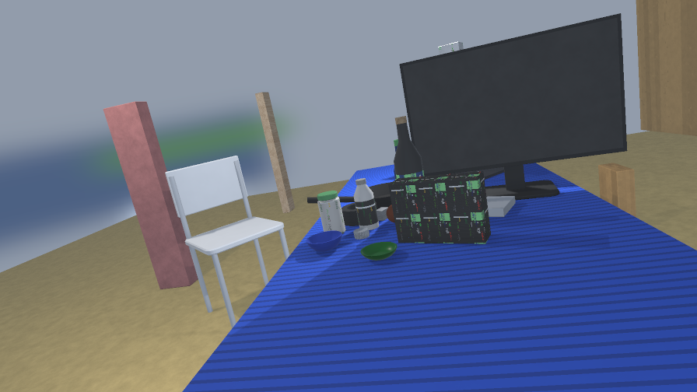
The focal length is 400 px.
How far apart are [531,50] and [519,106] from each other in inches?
6.11

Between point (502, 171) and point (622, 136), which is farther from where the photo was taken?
point (502, 171)

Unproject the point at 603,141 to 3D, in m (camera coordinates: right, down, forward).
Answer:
(0.720, -0.153, 1.121)

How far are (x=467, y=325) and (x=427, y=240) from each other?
37.0 centimetres

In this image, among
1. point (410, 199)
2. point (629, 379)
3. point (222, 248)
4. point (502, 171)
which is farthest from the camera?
point (222, 248)

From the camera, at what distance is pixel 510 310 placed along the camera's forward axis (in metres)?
0.613

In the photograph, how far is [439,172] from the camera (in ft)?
4.207

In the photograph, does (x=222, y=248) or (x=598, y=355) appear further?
(x=222, y=248)

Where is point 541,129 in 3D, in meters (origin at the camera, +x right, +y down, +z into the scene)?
(0.564, -0.195, 1.161)

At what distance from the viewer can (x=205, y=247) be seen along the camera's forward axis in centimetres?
198.1

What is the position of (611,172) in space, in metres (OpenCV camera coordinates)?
(1.469, -0.133, 2.218)

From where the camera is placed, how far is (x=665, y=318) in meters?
0.526

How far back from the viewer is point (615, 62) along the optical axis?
106.4cm

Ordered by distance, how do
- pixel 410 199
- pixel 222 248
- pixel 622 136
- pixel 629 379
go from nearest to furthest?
pixel 629 379 → pixel 410 199 → pixel 622 136 → pixel 222 248

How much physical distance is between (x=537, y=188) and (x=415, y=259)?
1.814 ft

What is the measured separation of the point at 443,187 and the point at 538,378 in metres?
0.491

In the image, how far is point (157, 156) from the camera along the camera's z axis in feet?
8.773

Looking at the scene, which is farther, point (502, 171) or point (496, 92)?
point (502, 171)

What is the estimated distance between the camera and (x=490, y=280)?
2.358 ft

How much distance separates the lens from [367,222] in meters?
1.143

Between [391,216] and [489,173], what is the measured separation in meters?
0.572

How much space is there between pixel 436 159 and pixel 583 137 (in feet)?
1.368

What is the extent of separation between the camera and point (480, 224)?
2.882ft
